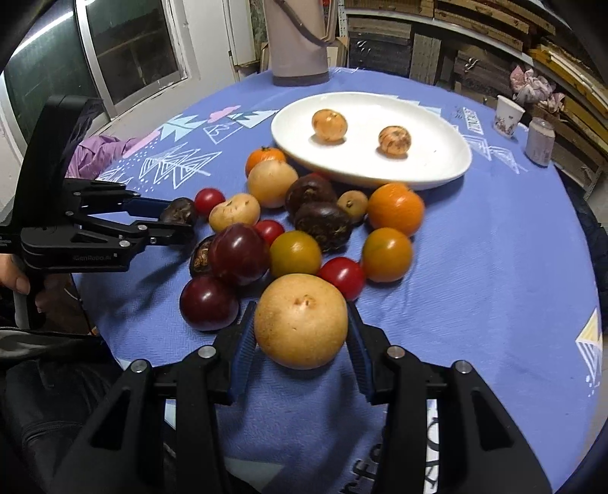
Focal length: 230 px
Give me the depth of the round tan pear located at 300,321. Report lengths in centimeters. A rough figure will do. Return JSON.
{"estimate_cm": 10}

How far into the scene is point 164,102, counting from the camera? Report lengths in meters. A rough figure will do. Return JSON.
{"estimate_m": 1.00}

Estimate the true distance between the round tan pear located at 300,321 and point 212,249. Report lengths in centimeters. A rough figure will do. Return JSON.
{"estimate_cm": 8}

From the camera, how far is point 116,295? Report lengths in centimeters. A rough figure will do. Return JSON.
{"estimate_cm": 17}

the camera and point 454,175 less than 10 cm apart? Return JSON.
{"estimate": false}

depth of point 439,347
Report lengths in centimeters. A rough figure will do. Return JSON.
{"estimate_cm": 13}

